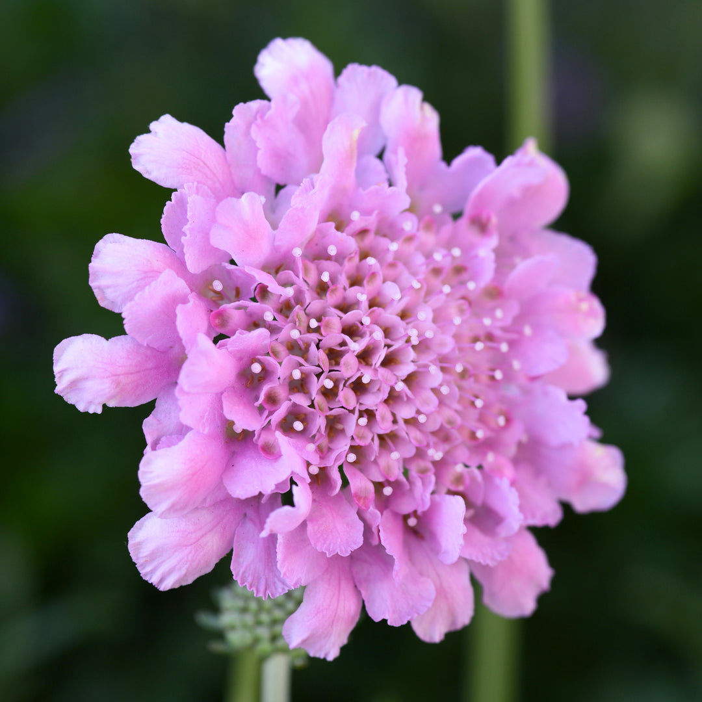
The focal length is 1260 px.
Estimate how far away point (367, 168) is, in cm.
12.8
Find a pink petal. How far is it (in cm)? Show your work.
Location: (110, 372)
Edge pixels: (54, 370), (177, 374)
Apparent span = √((177 − 54)² + (374 − 370)²) = 123 px
Real span ≈ 1.1 cm
Depth = focal length × real span / apparent span = 1260 × 1.1 / 123 = 11.3 cm
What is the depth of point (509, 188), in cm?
13.2
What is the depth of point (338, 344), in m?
0.121
